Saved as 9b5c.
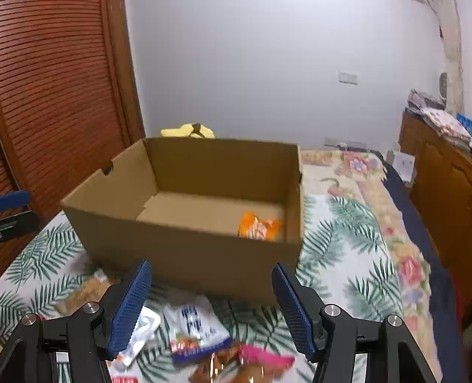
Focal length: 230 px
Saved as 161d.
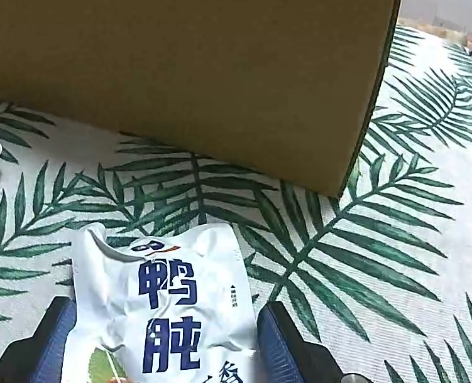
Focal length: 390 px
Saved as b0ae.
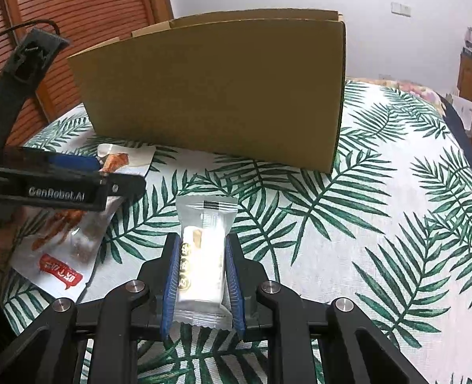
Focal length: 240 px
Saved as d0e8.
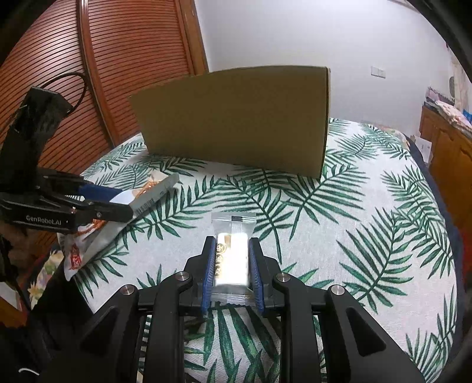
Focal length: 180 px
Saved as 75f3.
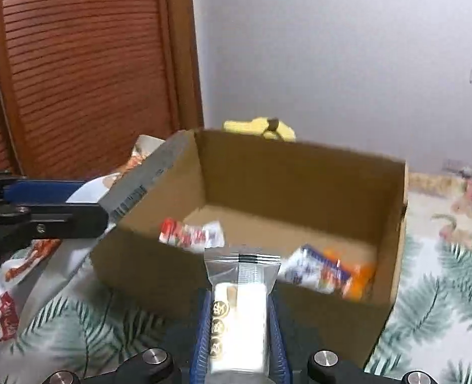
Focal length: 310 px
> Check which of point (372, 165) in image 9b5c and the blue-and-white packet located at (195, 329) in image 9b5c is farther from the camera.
point (372, 165) in image 9b5c
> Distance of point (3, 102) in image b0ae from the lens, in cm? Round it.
8
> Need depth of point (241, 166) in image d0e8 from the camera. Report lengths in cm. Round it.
24
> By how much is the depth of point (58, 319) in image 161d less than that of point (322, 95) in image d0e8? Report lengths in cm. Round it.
3
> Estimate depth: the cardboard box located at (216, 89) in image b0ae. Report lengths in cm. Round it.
18
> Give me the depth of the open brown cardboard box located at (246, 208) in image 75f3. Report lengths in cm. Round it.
48
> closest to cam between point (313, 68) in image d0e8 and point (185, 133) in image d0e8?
point (313, 68) in image d0e8
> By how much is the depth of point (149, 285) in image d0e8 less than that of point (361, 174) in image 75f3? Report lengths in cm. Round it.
24
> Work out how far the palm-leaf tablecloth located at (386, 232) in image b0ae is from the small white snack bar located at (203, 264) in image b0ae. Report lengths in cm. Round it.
13
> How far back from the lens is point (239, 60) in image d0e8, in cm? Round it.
168
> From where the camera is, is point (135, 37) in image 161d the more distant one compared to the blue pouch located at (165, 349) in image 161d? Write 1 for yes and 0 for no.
1
